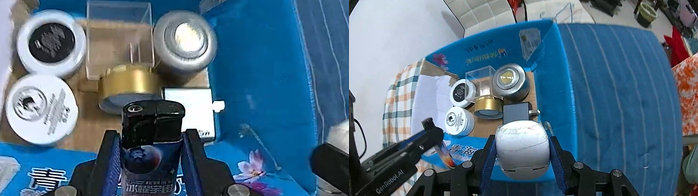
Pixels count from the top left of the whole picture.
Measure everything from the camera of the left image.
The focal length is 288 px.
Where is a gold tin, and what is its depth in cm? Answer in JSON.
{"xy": [130, 88], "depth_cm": 25.6}
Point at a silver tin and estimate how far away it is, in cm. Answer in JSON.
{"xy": [184, 44], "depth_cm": 28.0}
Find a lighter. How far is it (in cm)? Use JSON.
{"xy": [149, 172], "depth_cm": 10.8}
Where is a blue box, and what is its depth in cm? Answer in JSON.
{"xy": [259, 44], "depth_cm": 28.9}
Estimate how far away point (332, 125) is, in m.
0.36
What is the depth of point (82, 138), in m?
0.28
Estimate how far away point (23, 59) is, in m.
0.27
